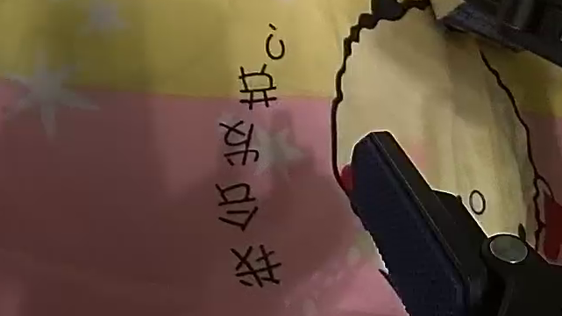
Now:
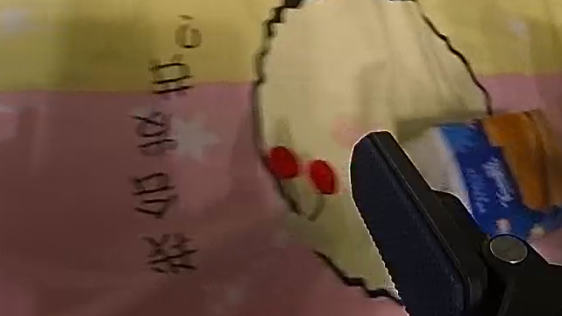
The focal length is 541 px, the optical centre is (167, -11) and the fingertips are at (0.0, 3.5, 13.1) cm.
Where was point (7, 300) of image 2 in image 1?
[90, 308]
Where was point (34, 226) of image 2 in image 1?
[119, 231]
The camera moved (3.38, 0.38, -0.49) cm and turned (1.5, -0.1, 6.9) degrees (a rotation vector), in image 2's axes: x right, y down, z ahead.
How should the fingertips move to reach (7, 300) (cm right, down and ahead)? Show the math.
Match in image 1: (90, 308)
Lens distortion: too large to triangulate
Depth: about 12.7 cm
Right of the camera: about -4.4 cm
Down from the camera: about 8.6 cm
From the fingertips = (right, down, depth) - fingertips = (-4.4, 8.6, 12.7) - (0.0, 3.5, 13.1) = (-4.4, 5.1, -0.4) cm
Between the fingers? no
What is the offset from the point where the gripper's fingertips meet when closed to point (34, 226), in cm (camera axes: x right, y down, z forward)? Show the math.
Match in image 1: (119, 231)
Lens distortion: too large to triangulate
Depth: about 14.3 cm
Right of the camera: about -3.9 cm
Down from the camera: about 6.9 cm
From the fingertips = (right, down, depth) - fingertips = (-3.9, 6.9, 14.3) - (0.0, 3.5, 13.1) = (-3.9, 3.4, 1.2) cm
Between the fingers? no
